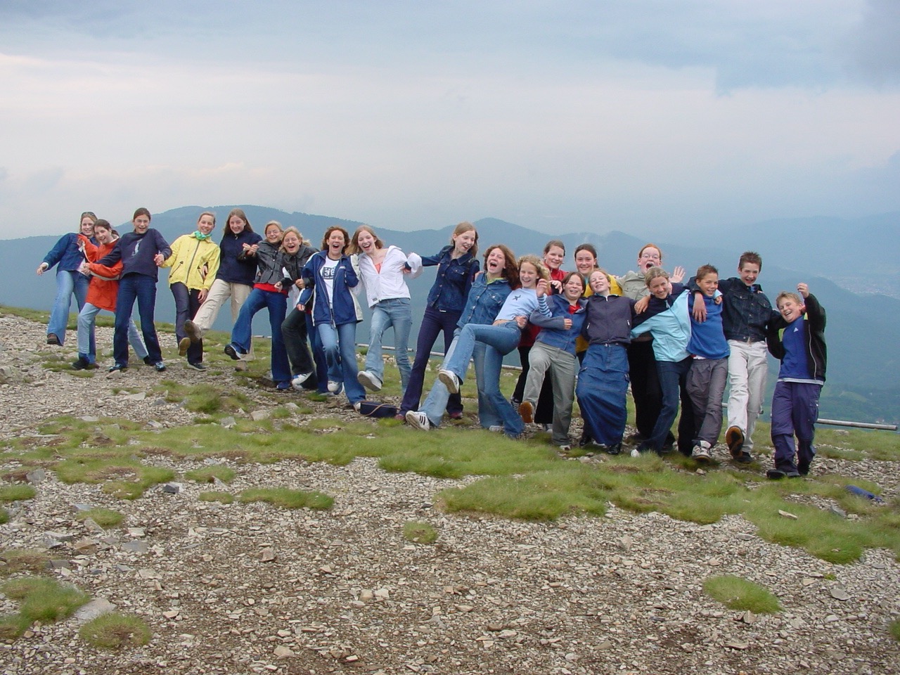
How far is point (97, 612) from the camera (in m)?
7.117
